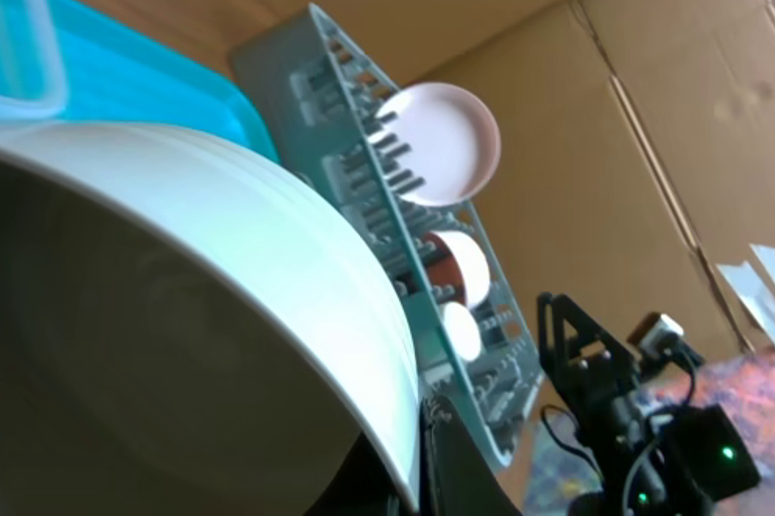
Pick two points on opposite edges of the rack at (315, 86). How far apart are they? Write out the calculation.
True size ≈ 49.9 cm
Edges: (278, 26), (524, 420)
Size in pixels = √((524 − 278)² + (420 − 26)²) = 464 px
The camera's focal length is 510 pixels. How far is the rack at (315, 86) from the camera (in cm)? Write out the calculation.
Depth = focal length × true size ÷ size in pixels = 510 × 49.9 ÷ 464 = 54.8 cm
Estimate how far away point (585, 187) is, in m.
1.03
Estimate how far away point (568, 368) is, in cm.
44.0
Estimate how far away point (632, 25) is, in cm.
102.3
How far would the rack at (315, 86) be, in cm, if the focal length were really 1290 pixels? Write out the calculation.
Depth = focal length × true size ÷ size in pixels = 1290 × 49.9 ÷ 464 = 138.7 cm
